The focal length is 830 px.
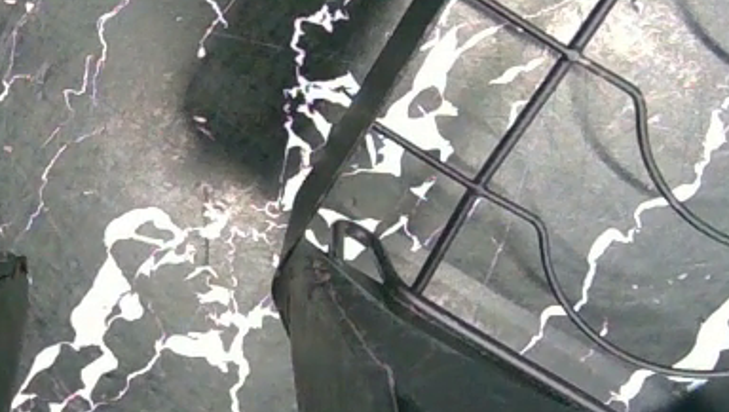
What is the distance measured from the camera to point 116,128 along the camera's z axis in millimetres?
214

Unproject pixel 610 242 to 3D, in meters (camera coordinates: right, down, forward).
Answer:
(0.061, 0.009, 0.226)

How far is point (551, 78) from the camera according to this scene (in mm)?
213

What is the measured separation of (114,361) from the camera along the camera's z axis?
0.236 meters

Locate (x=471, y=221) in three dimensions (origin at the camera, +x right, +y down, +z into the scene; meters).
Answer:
(0.026, 0.004, 0.224)

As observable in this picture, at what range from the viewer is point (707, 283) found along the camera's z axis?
0.755 ft

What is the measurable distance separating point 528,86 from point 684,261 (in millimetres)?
60

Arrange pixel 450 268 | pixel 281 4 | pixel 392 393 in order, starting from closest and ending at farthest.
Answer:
pixel 392 393, pixel 281 4, pixel 450 268

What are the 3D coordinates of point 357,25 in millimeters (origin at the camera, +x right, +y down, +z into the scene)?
(-2, -45, 208)

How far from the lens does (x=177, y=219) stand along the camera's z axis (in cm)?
22.3

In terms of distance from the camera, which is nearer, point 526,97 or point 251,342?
point 526,97

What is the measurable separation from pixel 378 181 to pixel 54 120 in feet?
0.292

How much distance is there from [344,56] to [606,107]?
0.065m

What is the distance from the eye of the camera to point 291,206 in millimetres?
222

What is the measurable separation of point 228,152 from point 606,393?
120 millimetres

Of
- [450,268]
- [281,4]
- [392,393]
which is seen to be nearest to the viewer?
[392,393]

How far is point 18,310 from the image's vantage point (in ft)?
0.438

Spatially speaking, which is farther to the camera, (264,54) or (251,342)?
(251,342)

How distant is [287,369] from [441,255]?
2.15 inches

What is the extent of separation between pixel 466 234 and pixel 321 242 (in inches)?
1.48

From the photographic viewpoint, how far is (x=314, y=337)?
0.115 m

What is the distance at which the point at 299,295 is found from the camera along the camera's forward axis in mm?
129

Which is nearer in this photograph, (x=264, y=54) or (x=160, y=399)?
(x=264, y=54)
